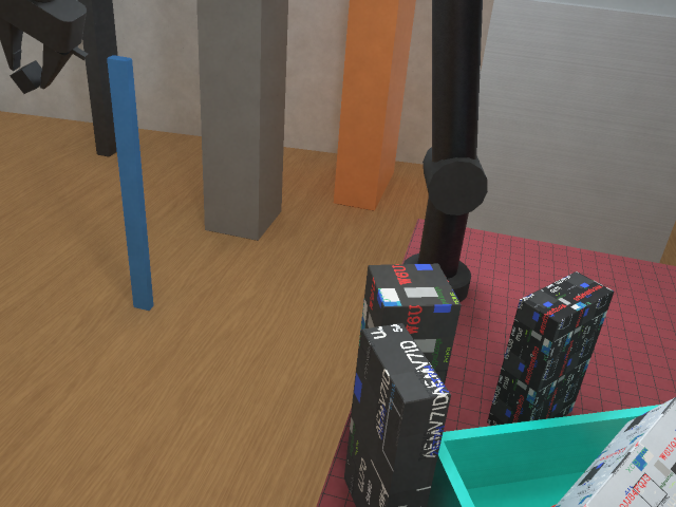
Camera distance of the cube at (x=27, y=77) in cm? No need to be exact. Digits only. -> 77
Camera distance of the box at (x=394, y=421) in cm? No need to be exact. Digits only. -> 48
Camera distance of the point at (x=489, y=157) in cm? No need to be exact. Digits only. -> 173
